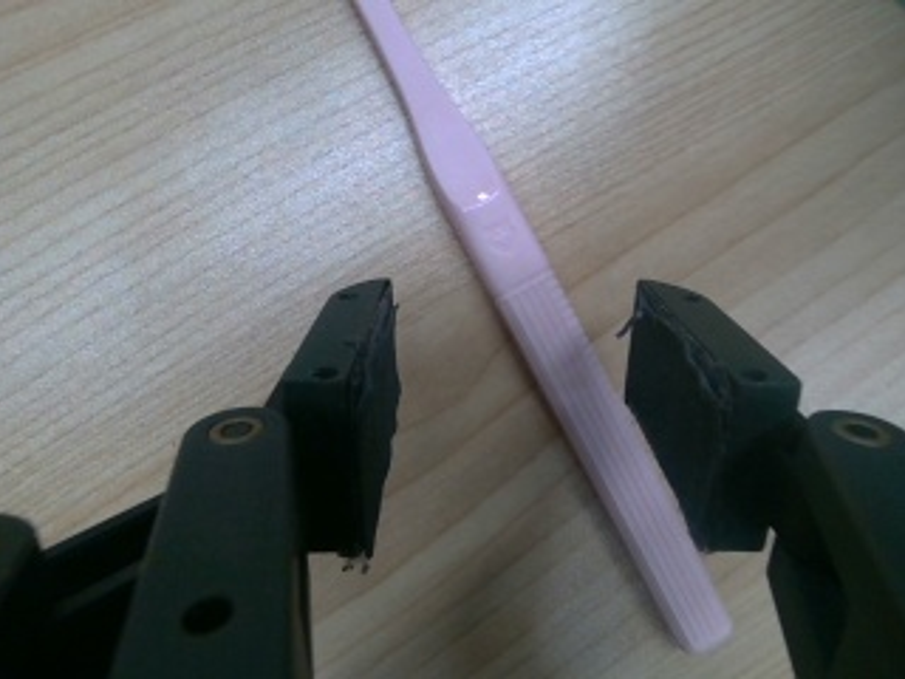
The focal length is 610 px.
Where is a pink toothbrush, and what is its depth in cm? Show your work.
Location: (473, 190)
Opposite edges: (512, 336), (569, 305)
Apparent span = √((569 − 512)² + (336 − 305)²) = 65 px
Real span ≈ 1.3 cm
Depth = focal length × real span ÷ apparent span = 610 × 1.3 ÷ 65 = 12.2 cm
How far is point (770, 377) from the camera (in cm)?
7.3
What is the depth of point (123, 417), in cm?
11.3
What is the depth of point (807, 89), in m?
0.13
